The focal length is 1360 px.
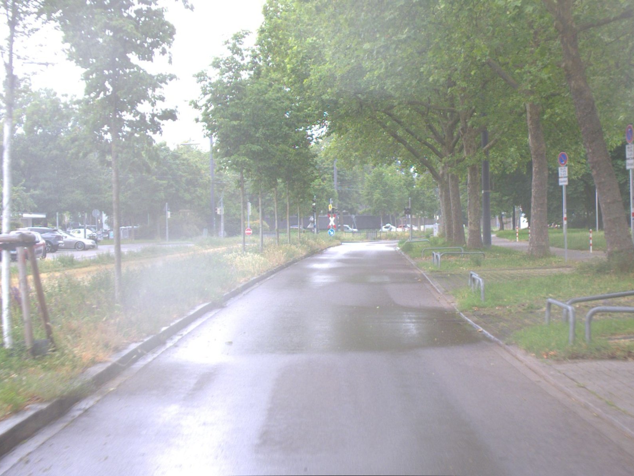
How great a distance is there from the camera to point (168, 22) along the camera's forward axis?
19608 mm

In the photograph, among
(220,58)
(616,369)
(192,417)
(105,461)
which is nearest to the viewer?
(105,461)

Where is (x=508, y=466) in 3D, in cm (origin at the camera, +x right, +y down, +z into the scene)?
(119, 141, 842)

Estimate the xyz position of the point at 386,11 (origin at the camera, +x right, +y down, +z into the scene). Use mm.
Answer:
(1456, -4735, 28550)

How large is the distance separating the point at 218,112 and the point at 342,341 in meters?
23.8

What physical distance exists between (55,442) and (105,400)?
2099mm

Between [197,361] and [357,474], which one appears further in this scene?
[197,361]

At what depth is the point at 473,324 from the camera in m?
20.6

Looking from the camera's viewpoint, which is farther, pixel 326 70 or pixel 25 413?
pixel 326 70

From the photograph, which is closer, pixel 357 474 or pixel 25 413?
pixel 357 474

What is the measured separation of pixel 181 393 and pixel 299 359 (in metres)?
3.14

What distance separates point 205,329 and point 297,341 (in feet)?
7.56

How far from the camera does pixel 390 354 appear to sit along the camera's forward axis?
617 inches

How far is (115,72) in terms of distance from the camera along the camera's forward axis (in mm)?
19751

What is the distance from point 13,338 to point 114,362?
2219mm

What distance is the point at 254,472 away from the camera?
8.31 meters

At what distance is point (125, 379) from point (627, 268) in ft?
56.3

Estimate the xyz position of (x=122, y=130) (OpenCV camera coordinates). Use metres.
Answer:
(-2.90, -1.59, 20.32)

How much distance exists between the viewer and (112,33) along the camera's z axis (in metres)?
19.1

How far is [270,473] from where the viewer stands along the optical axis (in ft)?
27.3

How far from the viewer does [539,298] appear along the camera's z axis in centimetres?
2457

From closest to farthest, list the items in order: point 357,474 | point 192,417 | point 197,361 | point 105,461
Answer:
point 357,474 → point 105,461 → point 192,417 → point 197,361

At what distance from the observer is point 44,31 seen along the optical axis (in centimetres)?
1339
